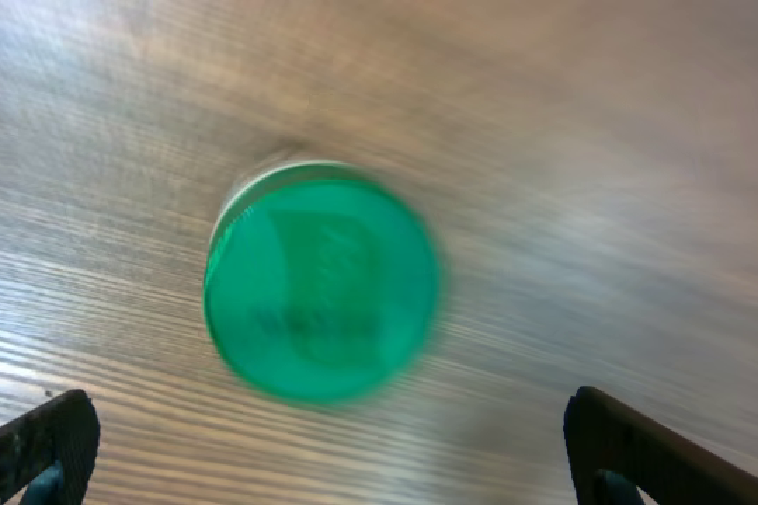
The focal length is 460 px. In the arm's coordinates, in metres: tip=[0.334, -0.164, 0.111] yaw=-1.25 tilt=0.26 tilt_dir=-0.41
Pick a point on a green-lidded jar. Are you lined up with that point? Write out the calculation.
Green-lidded jar: at (322, 292)
Going straight down, the gripper lands at: (305, 331)
Offset right in the picture ≈ 0.005 m
Offset up in the picture ≈ 0.012 m
Picture right, in the arm's axes = (cos(yaw), sin(yaw)) = (cos(-1.25), sin(-1.25)) = (0.315, -0.949)
Picture up, in the arm's axes = (-sin(yaw), cos(yaw)) = (0.949, 0.315)
Move = offset right × picture right + offset up × picture up = 0.005 × (0.315, -0.949) + 0.012 × (0.949, 0.315) = (0.013, -0.001) m
New position = tip + move = (0.334, -0.164) + (0.013, -0.001) = (0.347, -0.165) m
Distance to move = √(0.013² + (-0.001)²) = 0.013 m
Lined up (within 0.02 m)? 0.013 < 0.02, so yes
